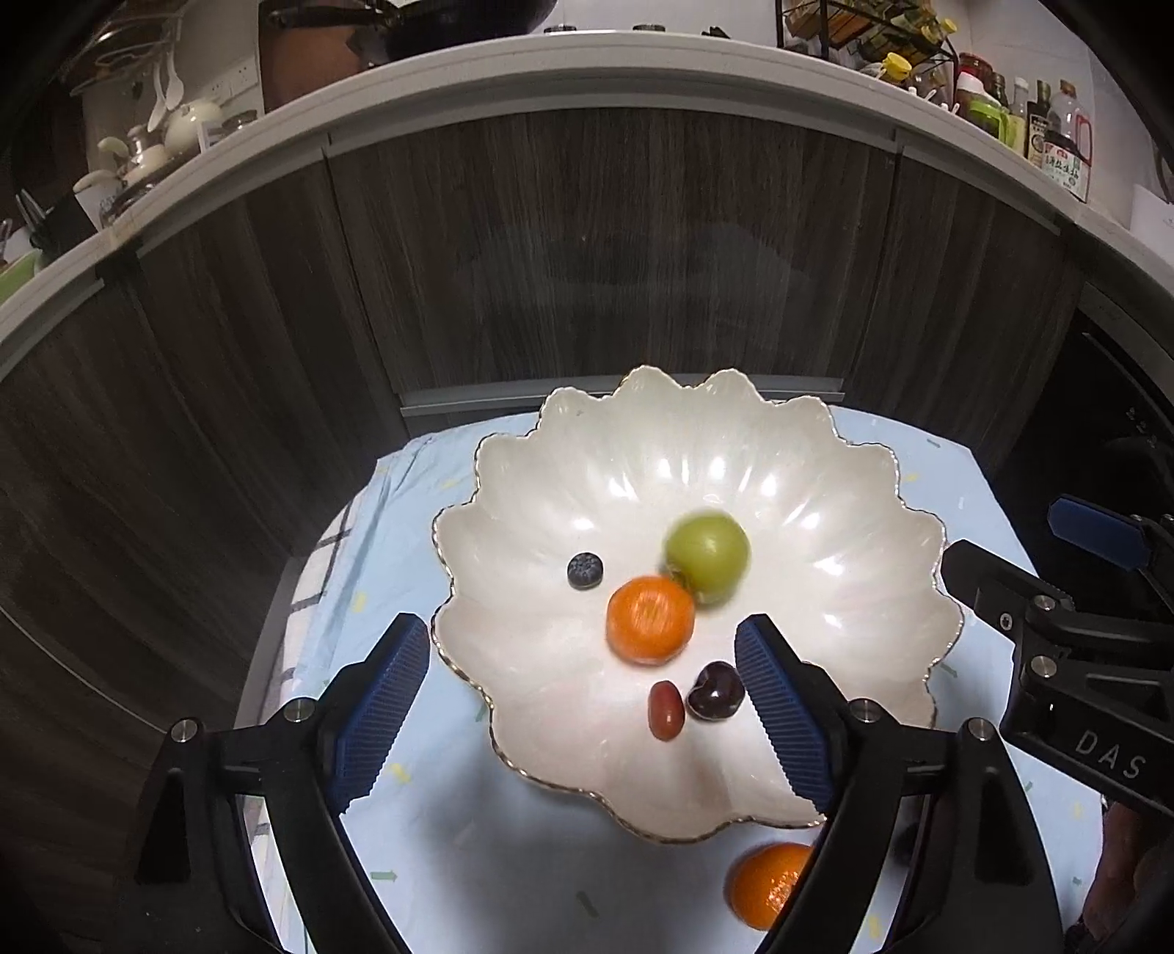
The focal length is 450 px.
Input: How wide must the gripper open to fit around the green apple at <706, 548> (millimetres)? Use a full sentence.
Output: The true width of the green apple at <706, 548> is 43 mm.
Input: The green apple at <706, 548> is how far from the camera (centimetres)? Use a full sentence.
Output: The green apple at <706, 548> lies at roughly 22.3 cm from the camera.
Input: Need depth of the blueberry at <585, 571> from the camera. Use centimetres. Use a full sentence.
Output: The z-distance from the camera to the blueberry at <585, 571> is 25.8 cm.
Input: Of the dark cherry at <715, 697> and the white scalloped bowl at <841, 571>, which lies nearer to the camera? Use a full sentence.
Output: Between the dark cherry at <715, 697> and the white scalloped bowl at <841, 571>, the lens is nearest to the dark cherry.
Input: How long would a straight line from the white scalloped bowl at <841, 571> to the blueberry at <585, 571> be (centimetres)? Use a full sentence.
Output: The estimated distance from the blueberry at <585, 571> to the white scalloped bowl at <841, 571> is 16.5 cm.
